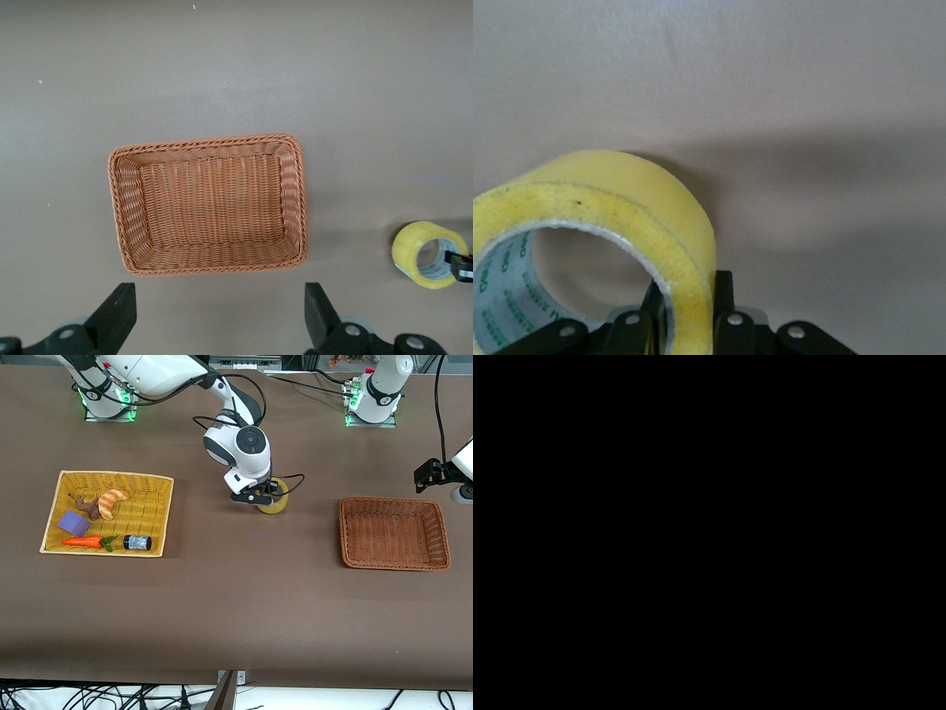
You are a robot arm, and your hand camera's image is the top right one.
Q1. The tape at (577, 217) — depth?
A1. 4.8 inches

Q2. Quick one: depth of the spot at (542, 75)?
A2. 7.2 inches

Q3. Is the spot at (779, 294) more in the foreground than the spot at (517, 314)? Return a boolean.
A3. false

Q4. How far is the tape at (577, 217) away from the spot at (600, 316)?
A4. 4.2 inches

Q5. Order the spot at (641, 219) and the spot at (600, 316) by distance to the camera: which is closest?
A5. the spot at (641, 219)

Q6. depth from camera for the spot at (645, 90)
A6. 7.1 inches

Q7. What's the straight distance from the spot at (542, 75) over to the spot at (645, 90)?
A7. 2.1 inches

